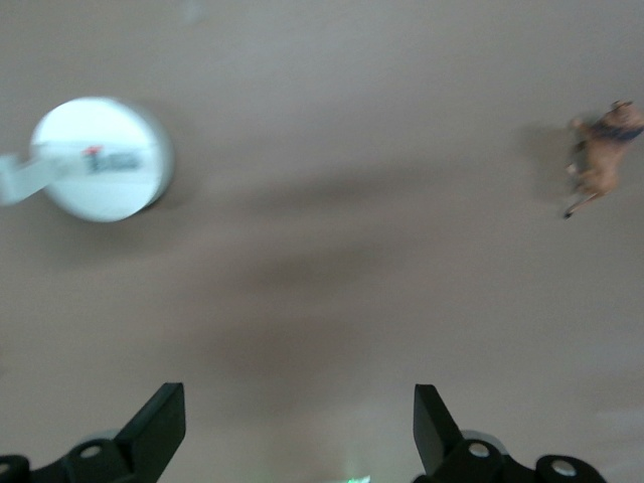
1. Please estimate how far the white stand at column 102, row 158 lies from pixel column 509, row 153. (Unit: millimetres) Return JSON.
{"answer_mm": 430}
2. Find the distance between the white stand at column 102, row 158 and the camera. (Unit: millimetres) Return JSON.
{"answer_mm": 386}
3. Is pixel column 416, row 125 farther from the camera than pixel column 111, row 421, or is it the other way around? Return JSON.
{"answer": "pixel column 111, row 421"}
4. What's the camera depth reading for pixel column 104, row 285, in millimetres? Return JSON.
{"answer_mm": 460}
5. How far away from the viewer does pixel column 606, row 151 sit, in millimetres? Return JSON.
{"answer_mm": 387}
